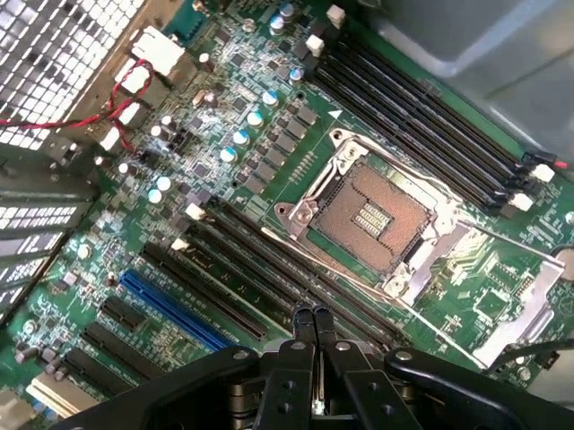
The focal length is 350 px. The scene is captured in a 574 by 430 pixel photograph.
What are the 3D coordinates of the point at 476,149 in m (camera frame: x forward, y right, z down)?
(0.210, 0.114, -0.042)

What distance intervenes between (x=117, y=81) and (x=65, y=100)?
0.094 feet

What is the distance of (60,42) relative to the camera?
0.147 m

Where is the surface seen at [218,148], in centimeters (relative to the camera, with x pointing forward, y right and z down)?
(21.3, -4.1, -4.3)

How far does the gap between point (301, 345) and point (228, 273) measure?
106mm

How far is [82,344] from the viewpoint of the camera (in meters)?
0.218

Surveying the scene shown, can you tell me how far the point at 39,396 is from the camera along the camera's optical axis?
0.203 metres

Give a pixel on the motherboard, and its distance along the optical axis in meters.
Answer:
(268, 170), 0.207 meters

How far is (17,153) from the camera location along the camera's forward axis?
0.542 feet

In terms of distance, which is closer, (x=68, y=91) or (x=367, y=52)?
(x=68, y=91)

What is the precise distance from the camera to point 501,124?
20.8cm

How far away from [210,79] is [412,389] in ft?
0.631

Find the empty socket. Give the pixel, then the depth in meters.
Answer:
(373, 215), 0.214 meters

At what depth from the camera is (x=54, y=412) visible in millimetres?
211

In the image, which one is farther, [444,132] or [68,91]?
[444,132]

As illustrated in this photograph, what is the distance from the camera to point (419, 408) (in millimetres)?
98

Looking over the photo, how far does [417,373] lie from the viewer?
0.096 m

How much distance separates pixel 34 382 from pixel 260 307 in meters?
0.137

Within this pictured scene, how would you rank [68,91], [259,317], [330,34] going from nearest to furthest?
1. [68,91]
2. [330,34]
3. [259,317]
